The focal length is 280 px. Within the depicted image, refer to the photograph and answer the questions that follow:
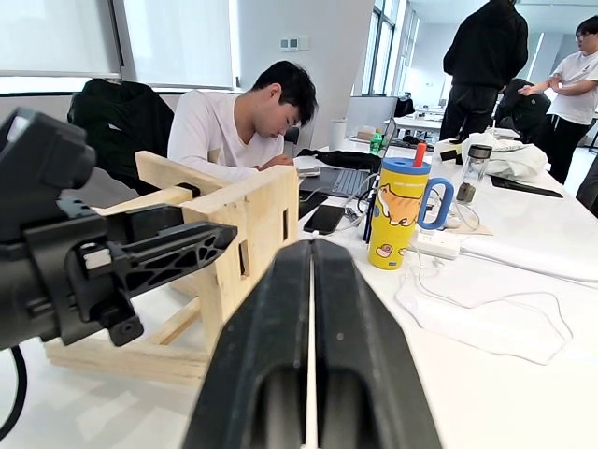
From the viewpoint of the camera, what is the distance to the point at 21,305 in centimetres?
13.7

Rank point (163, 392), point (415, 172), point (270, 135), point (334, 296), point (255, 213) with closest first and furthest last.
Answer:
1. point (334, 296)
2. point (255, 213)
3. point (163, 392)
4. point (415, 172)
5. point (270, 135)

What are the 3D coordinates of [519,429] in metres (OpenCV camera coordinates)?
(0.234, 0.208, 0.305)

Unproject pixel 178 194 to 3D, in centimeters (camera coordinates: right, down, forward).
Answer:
(-14.2, -4.9, 32.1)

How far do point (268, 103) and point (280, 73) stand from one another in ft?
0.37

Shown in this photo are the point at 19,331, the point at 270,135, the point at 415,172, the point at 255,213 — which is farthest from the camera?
the point at 270,135

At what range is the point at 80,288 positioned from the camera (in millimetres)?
148

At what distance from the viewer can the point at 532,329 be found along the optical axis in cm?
44.8

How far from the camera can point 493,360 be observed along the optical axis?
0.39 metres

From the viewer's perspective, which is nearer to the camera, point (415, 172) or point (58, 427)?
point (58, 427)

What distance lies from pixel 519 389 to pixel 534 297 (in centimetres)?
24.6

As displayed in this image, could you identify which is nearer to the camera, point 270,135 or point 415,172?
point 415,172

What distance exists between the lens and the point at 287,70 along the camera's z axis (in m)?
1.02

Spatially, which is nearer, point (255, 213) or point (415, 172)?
point (255, 213)

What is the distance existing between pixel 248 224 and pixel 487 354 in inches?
15.00

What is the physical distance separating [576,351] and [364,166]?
0.99m

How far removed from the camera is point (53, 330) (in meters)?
0.15

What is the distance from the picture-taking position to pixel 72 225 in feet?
0.49

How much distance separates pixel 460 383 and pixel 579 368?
18.5 centimetres

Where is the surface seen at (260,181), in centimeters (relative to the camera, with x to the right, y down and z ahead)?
(-4.3, -5.5, 27.6)

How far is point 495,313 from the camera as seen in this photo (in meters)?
0.48

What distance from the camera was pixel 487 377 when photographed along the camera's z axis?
1.192ft

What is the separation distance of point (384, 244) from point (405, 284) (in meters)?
0.09
